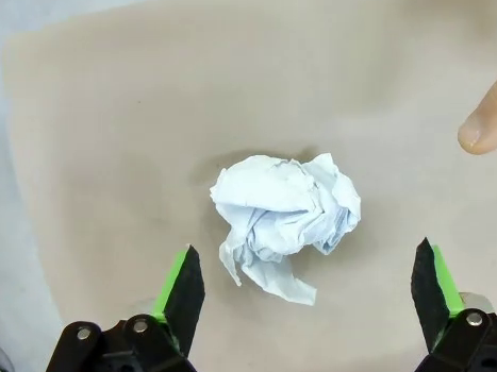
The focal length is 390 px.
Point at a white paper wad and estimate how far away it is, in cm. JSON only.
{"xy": [285, 214], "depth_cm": 13.7}
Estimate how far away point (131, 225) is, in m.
0.169
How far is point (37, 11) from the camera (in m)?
0.909
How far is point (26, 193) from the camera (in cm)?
15.8
